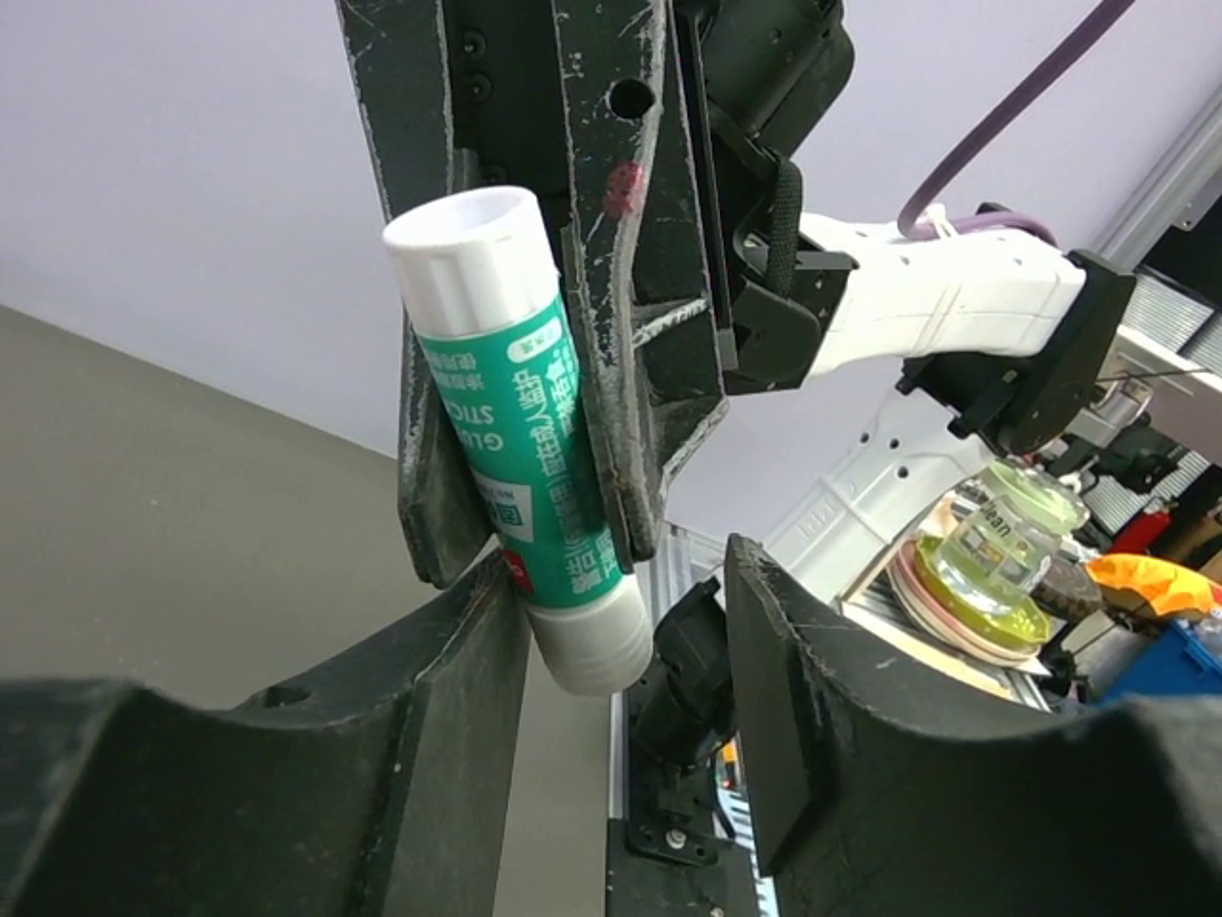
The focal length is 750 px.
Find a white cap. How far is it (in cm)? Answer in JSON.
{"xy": [596, 644], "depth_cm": 11.7}
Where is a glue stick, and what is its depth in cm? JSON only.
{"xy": [468, 253], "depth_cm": 8.2}
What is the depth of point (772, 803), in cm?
9.5
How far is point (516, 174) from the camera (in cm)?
15.3
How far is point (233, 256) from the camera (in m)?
0.701
